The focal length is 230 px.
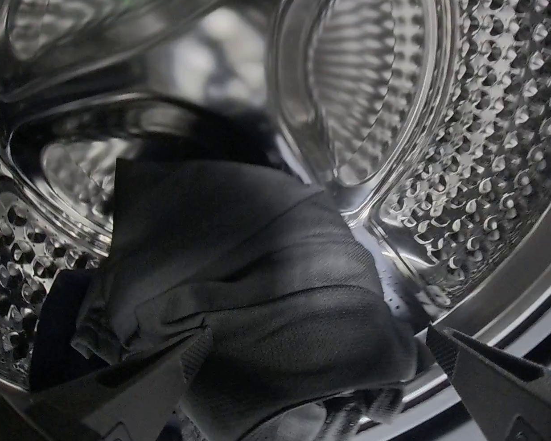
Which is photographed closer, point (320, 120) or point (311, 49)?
point (311, 49)

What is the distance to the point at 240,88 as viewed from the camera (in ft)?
0.55

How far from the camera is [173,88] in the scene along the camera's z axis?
0.16 metres

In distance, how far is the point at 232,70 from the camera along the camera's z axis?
0.518 feet

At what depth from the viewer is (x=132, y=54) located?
5.33 inches

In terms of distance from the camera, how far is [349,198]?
290mm

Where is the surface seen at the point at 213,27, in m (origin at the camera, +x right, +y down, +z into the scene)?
(-0.050, -0.136, 0.135)

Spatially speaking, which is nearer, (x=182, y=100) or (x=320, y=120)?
(x=182, y=100)

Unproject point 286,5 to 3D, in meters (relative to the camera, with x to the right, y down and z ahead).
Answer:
(0.002, -0.154, 0.128)

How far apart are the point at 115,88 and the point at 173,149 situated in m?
0.07

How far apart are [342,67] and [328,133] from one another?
67mm

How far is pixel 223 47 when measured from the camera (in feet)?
0.48

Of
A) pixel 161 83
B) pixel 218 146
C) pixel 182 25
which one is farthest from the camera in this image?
pixel 218 146

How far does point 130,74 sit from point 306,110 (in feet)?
0.49

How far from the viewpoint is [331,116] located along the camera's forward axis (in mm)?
209

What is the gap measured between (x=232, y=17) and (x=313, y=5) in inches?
2.37

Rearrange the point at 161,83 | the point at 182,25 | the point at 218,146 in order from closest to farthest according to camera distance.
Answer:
the point at 182,25
the point at 161,83
the point at 218,146

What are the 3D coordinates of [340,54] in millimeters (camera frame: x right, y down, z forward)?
(53, -146, 168)

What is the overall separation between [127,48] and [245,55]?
9.0 cm

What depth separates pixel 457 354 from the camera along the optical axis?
0.06 m

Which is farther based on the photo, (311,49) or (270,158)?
(270,158)

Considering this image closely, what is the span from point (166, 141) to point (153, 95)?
42 millimetres

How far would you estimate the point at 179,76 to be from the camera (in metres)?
0.15
